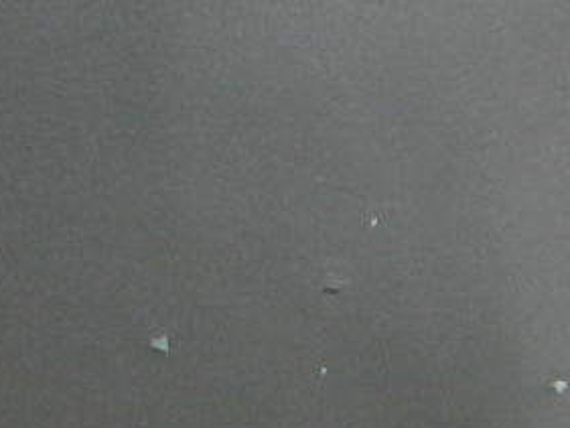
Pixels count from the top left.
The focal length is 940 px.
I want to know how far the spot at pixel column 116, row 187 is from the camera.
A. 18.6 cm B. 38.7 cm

A.

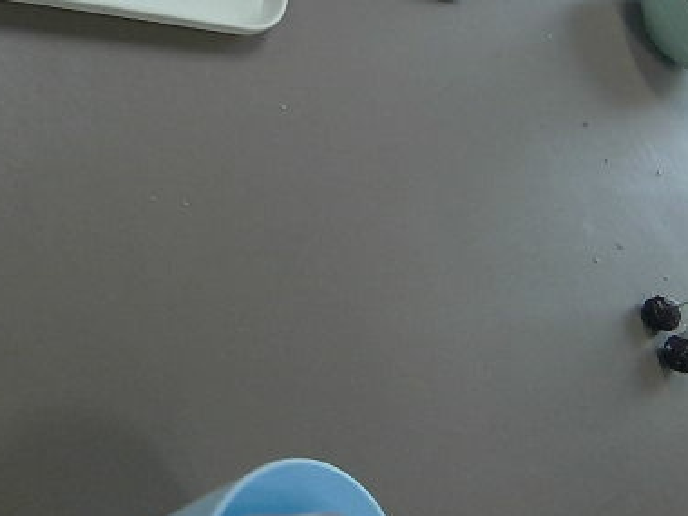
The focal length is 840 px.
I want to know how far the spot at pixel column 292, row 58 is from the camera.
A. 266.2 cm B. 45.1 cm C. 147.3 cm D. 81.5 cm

B.

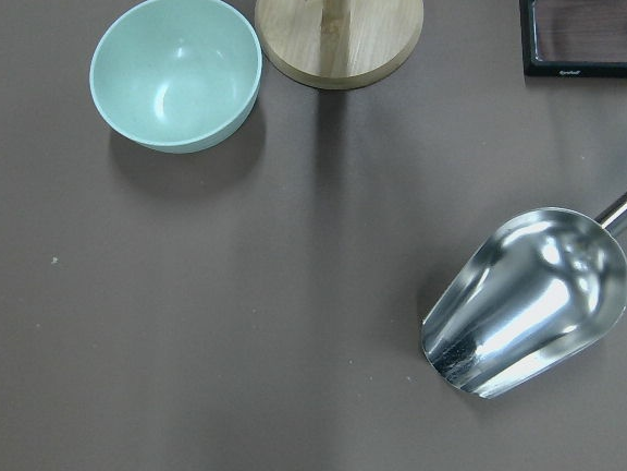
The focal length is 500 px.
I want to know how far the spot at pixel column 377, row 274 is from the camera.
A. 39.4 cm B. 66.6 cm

A.

